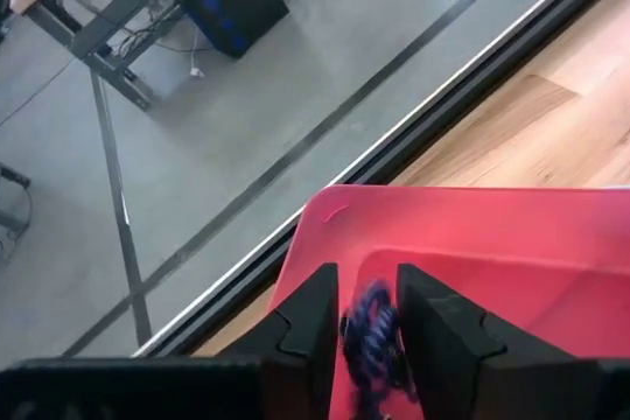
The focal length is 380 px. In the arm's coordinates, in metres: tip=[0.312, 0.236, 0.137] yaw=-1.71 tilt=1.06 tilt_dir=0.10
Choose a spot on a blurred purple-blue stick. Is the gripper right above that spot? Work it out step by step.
Blurred purple-blue stick: pixel (368, 340)
Where the gripper would land: (445, 383)
Offset right in the picture: about -0.002 m
Offset up in the picture: about -0.017 m, after correcting for the viewing angle (in raw pixels, the point is above the landing spot)
Picture right, in the arm's axes = (cos(yaw), sin(yaw)) = (cos(-1.71), sin(-1.71)) = (-0.139, -0.990)
Picture up, in the arm's axes = (-sin(yaw), cos(yaw)) = (0.990, -0.139)
Move = offset right * picture right + offset up * picture up = -0.002 * (-0.139, -0.990) + (-0.017) * (0.990, -0.139) = (-0.017, 0.004) m
Target = tip + move = (0.312, 0.236) + (-0.017, 0.004) = (0.295, 0.240) m
Distance to move = sqrt((-0.017)^2 + 0.004^2) = 0.017 m
Lined up (within 0.02 m)? 0.017 < 0.02, so yes
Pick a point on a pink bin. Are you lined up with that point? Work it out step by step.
Pink bin: pixel (505, 250)
Where the gripper would land: (445, 383)
Offset right in the picture: about 0.048 m
Offset up in the picture: about 0.064 m
Picture right, in the arm's axes = (cos(yaw), sin(yaw)) = (cos(-1.71), sin(-1.71)) = (-0.139, -0.990)
Picture up, in the arm's axes = (-sin(yaw), cos(yaw)) = (0.990, -0.139)
Move = offset right * picture right + offset up * picture up = 0.048 * (-0.139, -0.990) + 0.064 * (0.990, -0.139) = (0.057, -0.056) m
Target = tip + move = (0.312, 0.236) + (0.057, -0.056) = (0.369, 0.180) m
Distance to move = sqrt(0.057^2 + (-0.056)^2) = 0.080 m
Lined up (within 0.02 m)? 0.080 >= 0.02, so no
